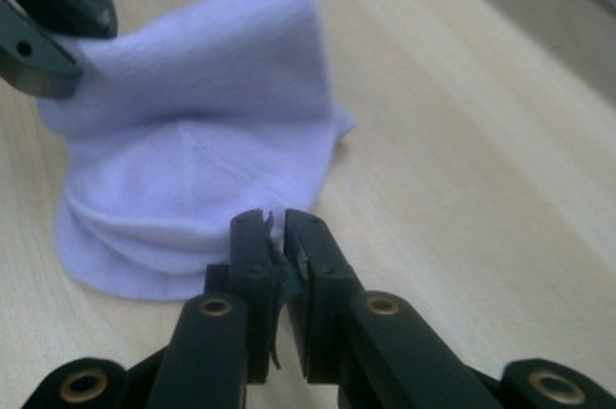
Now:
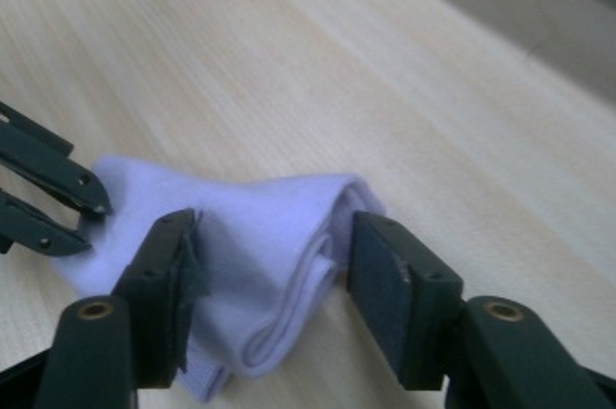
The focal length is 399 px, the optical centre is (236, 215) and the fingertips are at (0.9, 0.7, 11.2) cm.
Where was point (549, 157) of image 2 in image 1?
[556, 145]
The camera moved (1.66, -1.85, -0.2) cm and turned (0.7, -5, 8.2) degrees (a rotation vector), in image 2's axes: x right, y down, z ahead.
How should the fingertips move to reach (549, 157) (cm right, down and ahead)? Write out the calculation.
Same point in image 1: (556, 145)
Lens distortion: small
With the camera's turn undone = (556, 145) rotated by (-0.7, 5, -8.2) degrees = (602, 94)
Disparity in y = 94 - 157 = -63 px
Pixels from centre = 94 - 215 = -121 px
Depth = (focal length * move down - pixels from centre * move ahead) / disparity = (399 * (-1.85) - (-121) * (-0.2)) / (-63) = (-738.15 - 24.2) / (-63) = -762.35 / (-63) = 12.1 cm
Right of the camera = (x - centre x) * depth / focal length = (549 - 236) * 12.1 / 399 = 9.5 cm
Down from the camera = (y - centre y) * depth / focal length = (157 - 215) * 12.1 / 399 = -1.8 cm
Offset = (right, down, depth) - fingertips = (9.5, -1.8, 12.1) - (0.9, 0.7, 11.2) = (8.6, -2.5, 0.9) cm
Between the fingers? no
